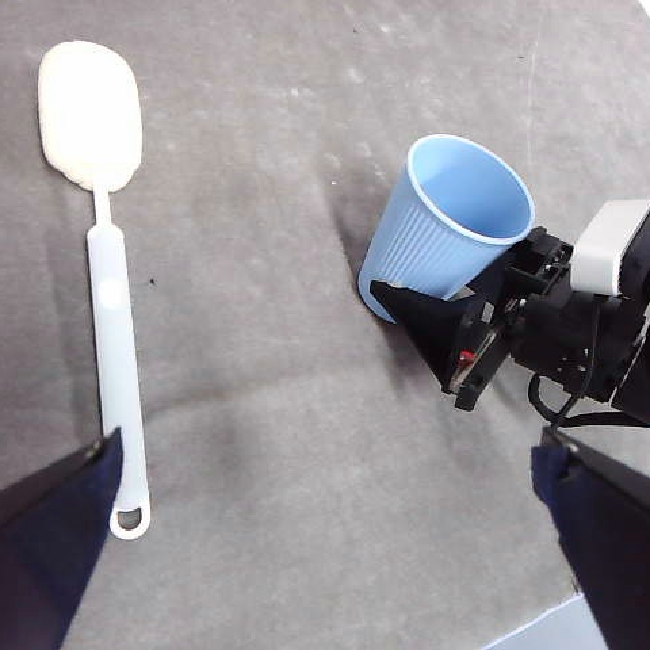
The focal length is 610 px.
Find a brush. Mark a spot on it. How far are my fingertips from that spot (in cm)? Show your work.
Where the fingertips would meet: pixel (331, 450), depth ~ 13.3 cm
Brush: pixel (111, 337), depth ~ 31.5 cm
Forward = object depth - fingertip depth = 31.5 - 13.3 = 18.2 cm
Right of the fingertips ~ -11.2 cm
Down from the fingertips ~ -2.1 cm
Straight-line distance = sqrt(forward**2 + right**2 + down**2) = sqrt(18.2**2 + (-11.2)**2 + (-2.1)**2) = 21.5 cm
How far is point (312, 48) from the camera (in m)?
0.533
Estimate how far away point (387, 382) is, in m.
0.404
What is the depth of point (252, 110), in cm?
46.5
